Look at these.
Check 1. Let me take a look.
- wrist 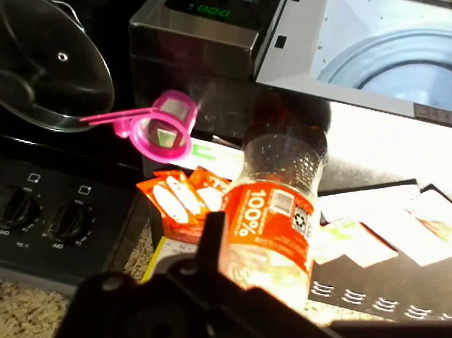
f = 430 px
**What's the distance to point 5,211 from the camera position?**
58.3 cm, roughly.

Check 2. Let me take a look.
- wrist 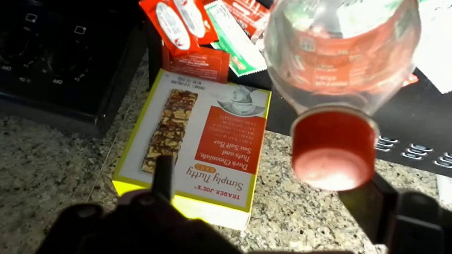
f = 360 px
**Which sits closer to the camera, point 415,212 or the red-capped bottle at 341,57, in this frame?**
Point 415,212 is closer.

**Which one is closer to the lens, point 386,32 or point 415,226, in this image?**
Point 415,226 is closer.

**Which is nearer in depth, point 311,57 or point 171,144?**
Point 311,57 is in front.

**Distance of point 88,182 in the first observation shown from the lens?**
About 63.2 cm.

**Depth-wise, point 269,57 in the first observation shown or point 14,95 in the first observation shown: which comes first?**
Point 269,57 in the first observation shown is nearer.

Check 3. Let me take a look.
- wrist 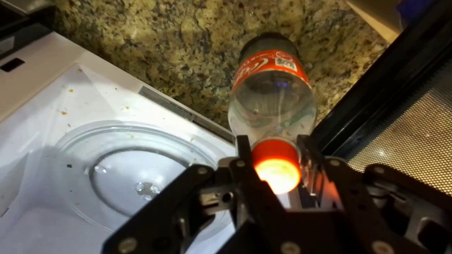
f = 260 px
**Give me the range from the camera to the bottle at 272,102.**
19.8 cm from the camera.

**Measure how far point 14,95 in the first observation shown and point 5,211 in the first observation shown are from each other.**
Just about 15.2 cm.

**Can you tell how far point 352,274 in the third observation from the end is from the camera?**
Depth: 48.5 cm.

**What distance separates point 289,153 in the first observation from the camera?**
30.9 cm or so.

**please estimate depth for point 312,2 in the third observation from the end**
About 46.4 cm.

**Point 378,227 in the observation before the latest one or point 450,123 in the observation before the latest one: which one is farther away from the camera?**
Point 450,123 in the observation before the latest one, I'd say.

